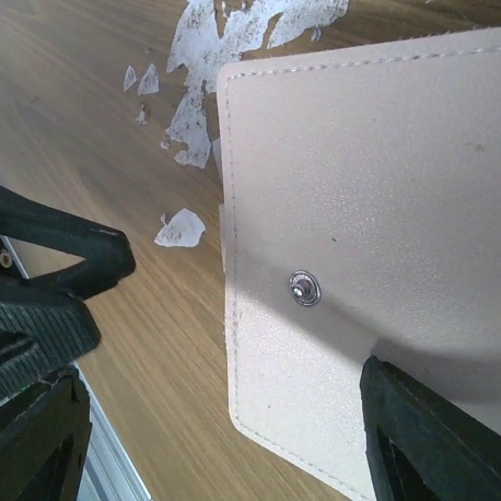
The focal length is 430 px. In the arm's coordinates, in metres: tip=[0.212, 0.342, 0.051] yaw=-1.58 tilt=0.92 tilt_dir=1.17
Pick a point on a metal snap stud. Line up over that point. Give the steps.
Metal snap stud: at (303, 284)
Spot straight below the gripper: (297, 357)
Error right in the image ≈ 0.003 m
Error up in the image ≈ 0.020 m
Image right, in the arm's axes = (cos(yaw), sin(yaw)) = (cos(-1.58), sin(-1.58)) = (-0.009, -1.000)
Image up, in the arm's axes = (-sin(yaw), cos(yaw)) = (1.000, -0.009)
Move = error right * image right + error up * image up = 0.003 * (-0.009, -1.000) + 0.020 * (1.000, -0.009) = (0.020, -0.003) m
Goal = tip + move = (0.212, 0.342) + (0.020, -0.003) = (0.232, 0.339) m
Distance to move = sqrt(0.020^2 + (-0.003)^2) = 0.02022 m
Lined up already (within 0.02 m)? 0.02022 >= 0.02, so no
